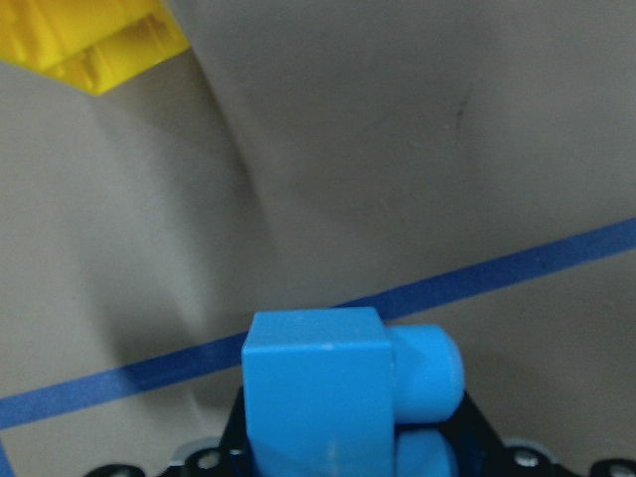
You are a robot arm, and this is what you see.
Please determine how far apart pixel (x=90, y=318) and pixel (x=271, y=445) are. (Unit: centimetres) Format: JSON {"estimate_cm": 8.0}
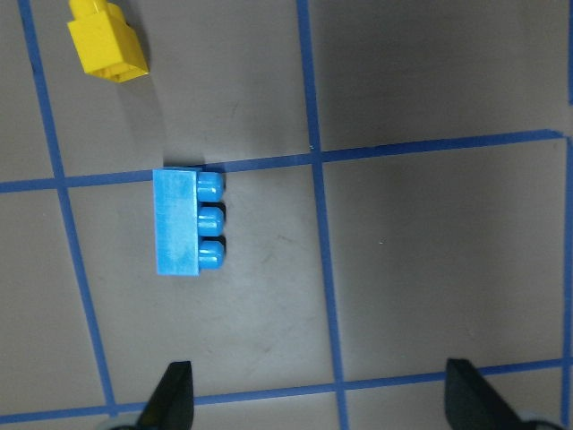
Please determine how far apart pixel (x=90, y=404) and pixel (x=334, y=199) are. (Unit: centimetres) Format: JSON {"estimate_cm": 31.4}
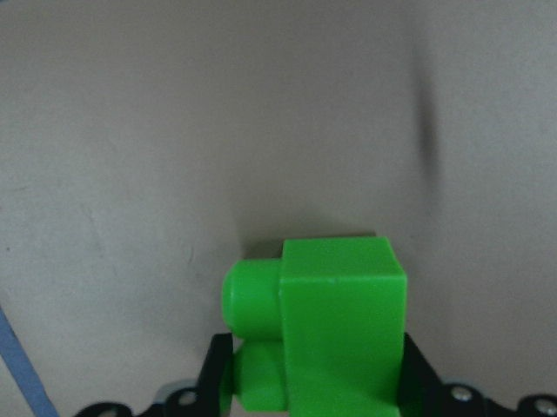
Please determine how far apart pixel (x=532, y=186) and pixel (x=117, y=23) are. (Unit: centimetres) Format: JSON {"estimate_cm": 15.0}
